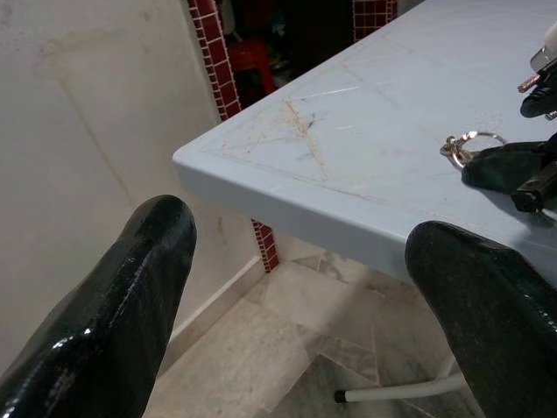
pixel (250, 352) distance from viewpoint:
968 millimeters
pixel (293, 191) → pixel (321, 258) length:
912 millimeters
pixel (293, 191) depth estimate:
302 millimeters
